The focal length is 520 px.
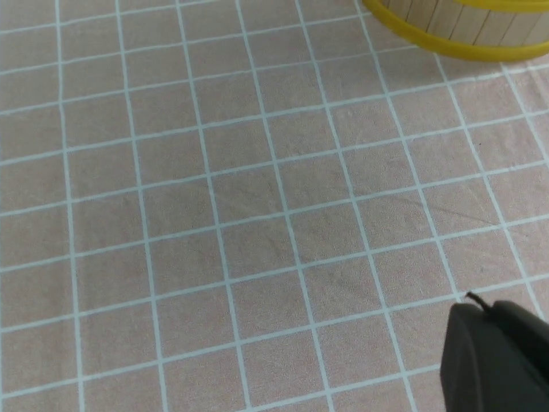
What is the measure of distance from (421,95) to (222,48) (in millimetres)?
159

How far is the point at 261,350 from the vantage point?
0.31 m

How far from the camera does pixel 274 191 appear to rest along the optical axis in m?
0.36

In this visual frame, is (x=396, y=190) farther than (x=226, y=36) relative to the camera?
No

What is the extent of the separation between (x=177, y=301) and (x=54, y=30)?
24.4cm

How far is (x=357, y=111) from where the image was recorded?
15.23 inches

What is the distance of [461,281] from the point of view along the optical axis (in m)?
0.33

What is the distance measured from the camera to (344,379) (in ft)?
1.01

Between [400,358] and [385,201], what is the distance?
0.10 meters

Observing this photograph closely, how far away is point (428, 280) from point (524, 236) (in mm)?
76

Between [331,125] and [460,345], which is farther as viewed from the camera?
[331,125]

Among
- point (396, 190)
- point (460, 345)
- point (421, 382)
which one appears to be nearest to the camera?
point (460, 345)

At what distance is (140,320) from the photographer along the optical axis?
0.32m

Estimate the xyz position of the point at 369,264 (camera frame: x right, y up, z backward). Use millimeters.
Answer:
(63, -39, -338)

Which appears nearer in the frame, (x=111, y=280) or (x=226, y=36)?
(x=111, y=280)

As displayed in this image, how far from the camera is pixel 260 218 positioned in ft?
1.15

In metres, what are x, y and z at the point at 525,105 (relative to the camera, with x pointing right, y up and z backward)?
(0.191, 0.076, -0.393)

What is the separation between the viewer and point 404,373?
310 mm

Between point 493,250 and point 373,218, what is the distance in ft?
0.27

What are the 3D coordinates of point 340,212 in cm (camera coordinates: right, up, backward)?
(4.5, -0.4, -35.3)

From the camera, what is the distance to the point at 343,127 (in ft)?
1.25

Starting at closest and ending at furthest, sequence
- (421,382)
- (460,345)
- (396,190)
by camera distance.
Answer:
(460,345) → (421,382) → (396,190)

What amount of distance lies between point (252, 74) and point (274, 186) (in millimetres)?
97
